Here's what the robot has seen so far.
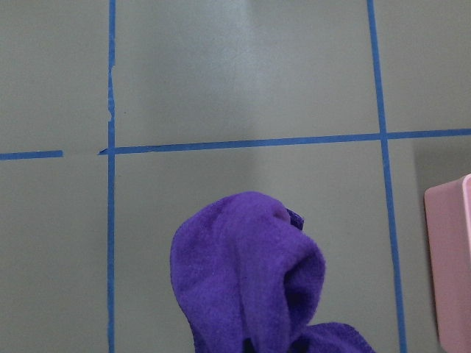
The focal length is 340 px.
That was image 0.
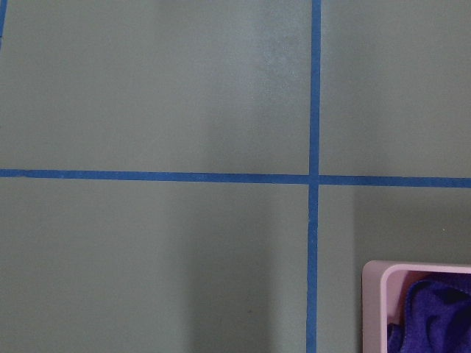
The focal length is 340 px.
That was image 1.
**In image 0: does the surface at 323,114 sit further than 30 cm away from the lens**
Yes

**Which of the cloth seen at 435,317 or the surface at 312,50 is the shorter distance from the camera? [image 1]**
The cloth seen at 435,317

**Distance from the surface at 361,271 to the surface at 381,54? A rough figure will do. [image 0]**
33 cm

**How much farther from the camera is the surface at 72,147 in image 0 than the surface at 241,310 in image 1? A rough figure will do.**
15 cm

